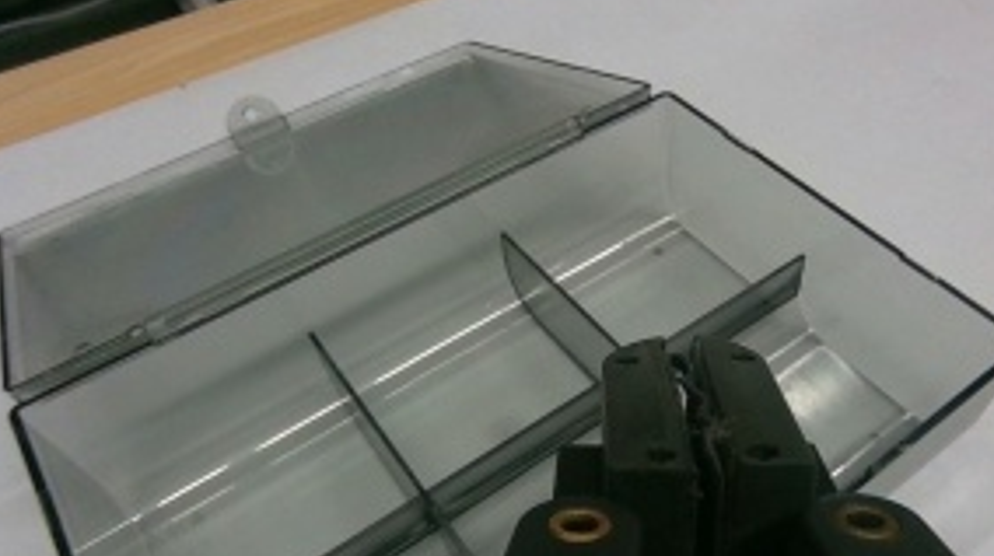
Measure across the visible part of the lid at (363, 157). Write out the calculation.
True size ≈ 21.1 cm
Edges: (4, 321), (568, 65)
Apparent size = √((568 - 4)² + (321 - 65)²) = 619 px
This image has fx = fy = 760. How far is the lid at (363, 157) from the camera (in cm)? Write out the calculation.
Distance = focal length × true size / apparent size = 760 × 21.1 / 619 = 25.9 cm
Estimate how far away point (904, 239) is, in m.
0.248
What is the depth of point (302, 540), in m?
0.186
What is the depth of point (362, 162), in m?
0.272
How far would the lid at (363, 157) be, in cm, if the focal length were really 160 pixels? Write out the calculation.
Distance = focal length × true size / apparent size = 160 × 21.1 / 619 = 5.5 cm
